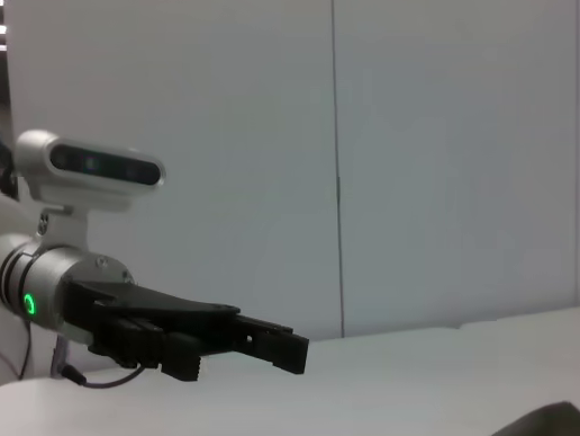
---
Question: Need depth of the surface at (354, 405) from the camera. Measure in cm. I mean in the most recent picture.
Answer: 65.0 centimetres

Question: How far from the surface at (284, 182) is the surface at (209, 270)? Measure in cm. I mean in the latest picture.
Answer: 15.1 centimetres

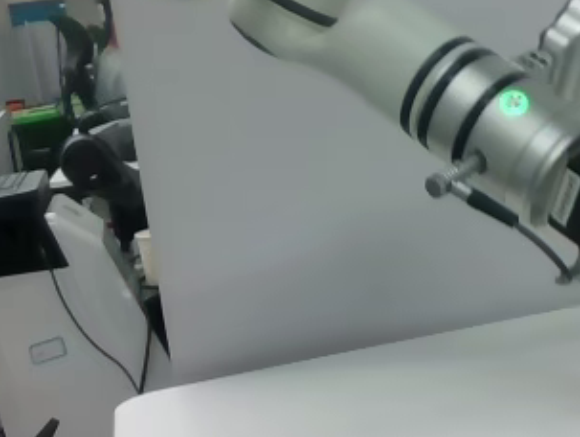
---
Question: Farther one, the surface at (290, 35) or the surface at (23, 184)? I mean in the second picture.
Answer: the surface at (23, 184)

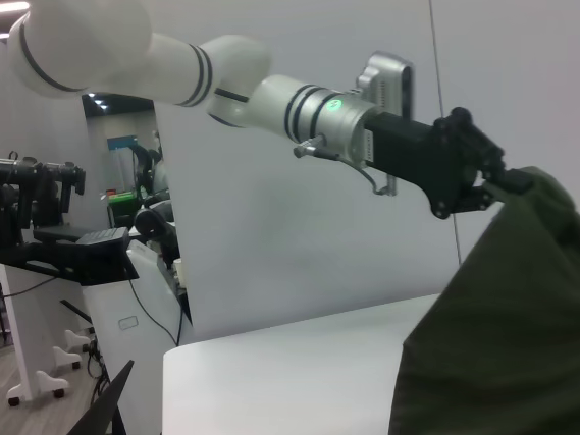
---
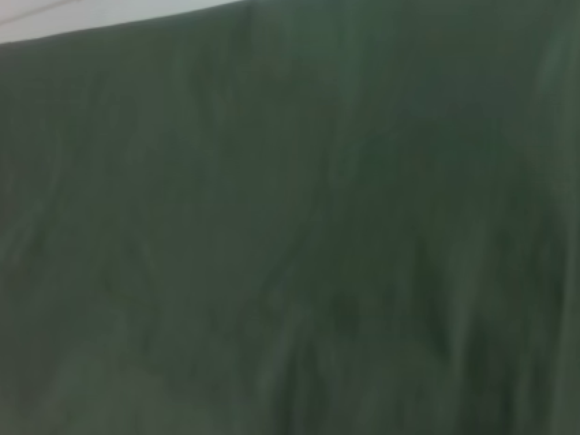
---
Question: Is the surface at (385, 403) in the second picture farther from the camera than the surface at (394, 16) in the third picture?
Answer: no

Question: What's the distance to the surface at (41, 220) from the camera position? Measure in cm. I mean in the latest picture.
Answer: 38.8 centimetres

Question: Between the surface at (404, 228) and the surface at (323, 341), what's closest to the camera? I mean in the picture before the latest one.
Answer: the surface at (323, 341)

